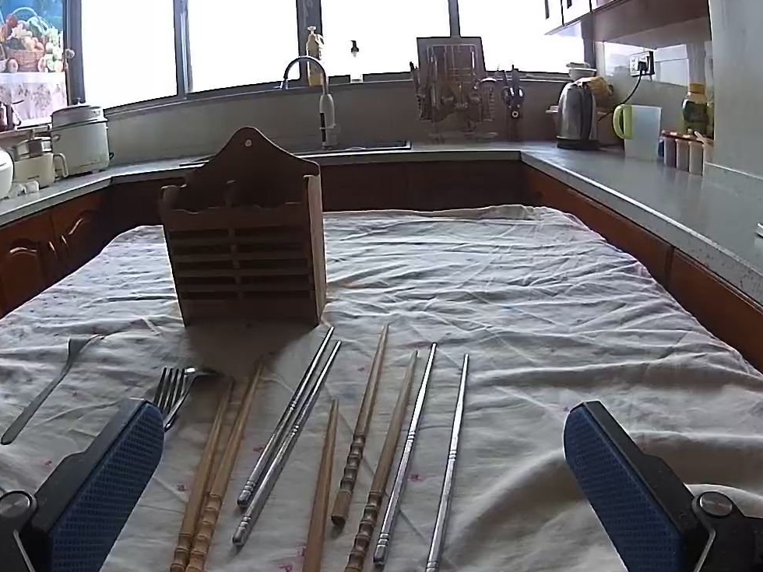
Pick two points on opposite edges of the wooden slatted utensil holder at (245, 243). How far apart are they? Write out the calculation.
Real span ≈ 19.0 cm
Opposite edges: (237, 133), (246, 320)
Apparent span = √((246 - 237)² + (320 - 133)²) = 187 px
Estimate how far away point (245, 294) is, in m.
0.45
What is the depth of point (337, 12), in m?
2.02
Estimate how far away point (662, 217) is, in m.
0.56
